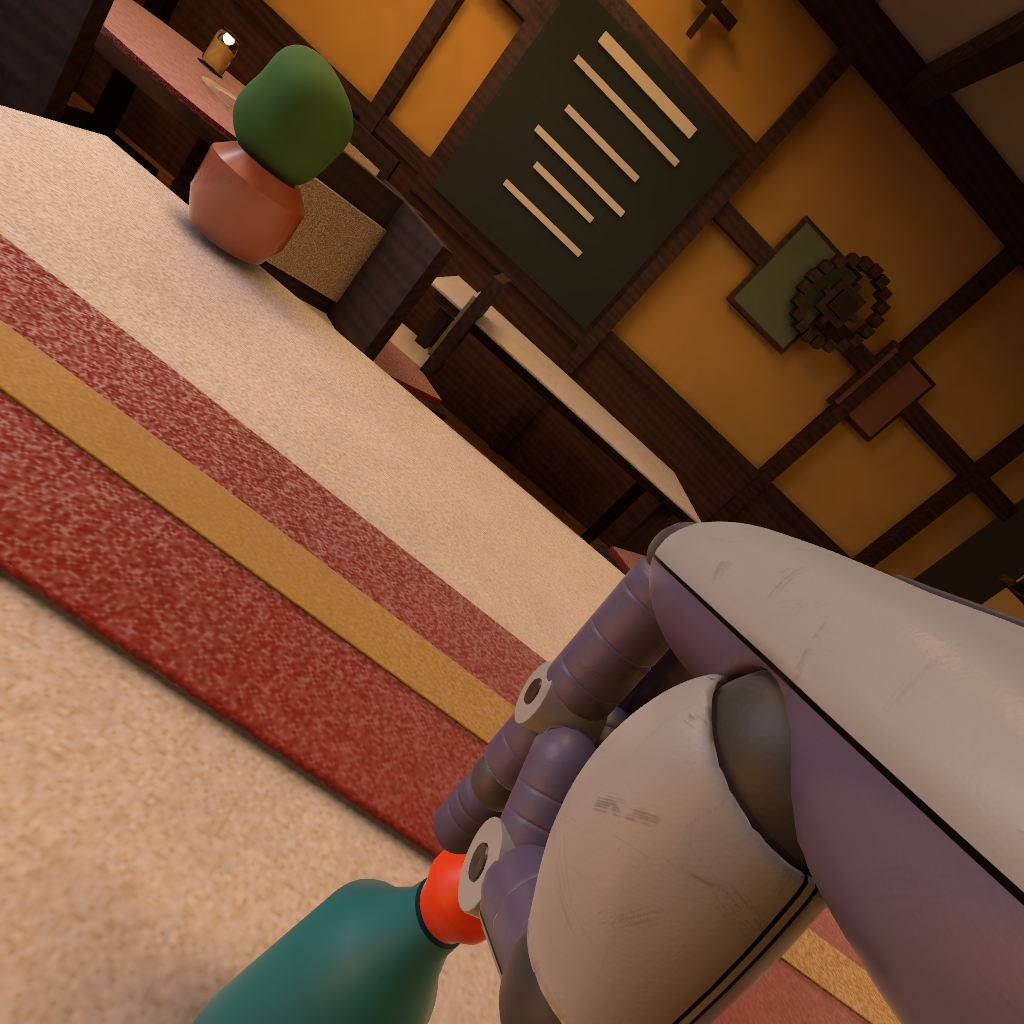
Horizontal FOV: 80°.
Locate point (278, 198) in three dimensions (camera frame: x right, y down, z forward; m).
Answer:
(-0.414, -0.555, 1.071)

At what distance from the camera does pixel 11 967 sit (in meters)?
0.286

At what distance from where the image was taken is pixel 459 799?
160 millimetres

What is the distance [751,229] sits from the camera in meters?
3.550

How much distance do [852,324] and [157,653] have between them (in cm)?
429.0

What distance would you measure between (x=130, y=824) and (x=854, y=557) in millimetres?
4802

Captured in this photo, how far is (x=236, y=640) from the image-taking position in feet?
1.631

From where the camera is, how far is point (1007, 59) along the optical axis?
2531mm

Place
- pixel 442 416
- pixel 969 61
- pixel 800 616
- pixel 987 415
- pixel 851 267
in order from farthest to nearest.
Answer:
pixel 987 415 → pixel 851 267 → pixel 969 61 → pixel 442 416 → pixel 800 616

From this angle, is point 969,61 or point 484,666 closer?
point 484,666

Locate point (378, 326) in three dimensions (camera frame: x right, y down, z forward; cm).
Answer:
(-43.2, -60.0, 195.5)

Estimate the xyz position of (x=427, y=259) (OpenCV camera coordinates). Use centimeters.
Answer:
(-26.1, -78.1, 187.0)

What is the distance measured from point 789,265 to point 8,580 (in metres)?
4.053

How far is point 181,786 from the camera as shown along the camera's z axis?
397 mm

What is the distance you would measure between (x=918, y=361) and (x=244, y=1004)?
460.9cm

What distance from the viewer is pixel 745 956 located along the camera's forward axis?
0.237 feet

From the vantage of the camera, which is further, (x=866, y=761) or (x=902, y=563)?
(x=902, y=563)

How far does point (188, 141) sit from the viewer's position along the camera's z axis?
3.625 m

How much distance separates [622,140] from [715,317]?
1165 millimetres

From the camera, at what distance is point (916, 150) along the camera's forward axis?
11.186ft

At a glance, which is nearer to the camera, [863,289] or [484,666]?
[484,666]

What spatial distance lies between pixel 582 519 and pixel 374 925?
412.7 cm

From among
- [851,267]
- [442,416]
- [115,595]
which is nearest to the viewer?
[115,595]
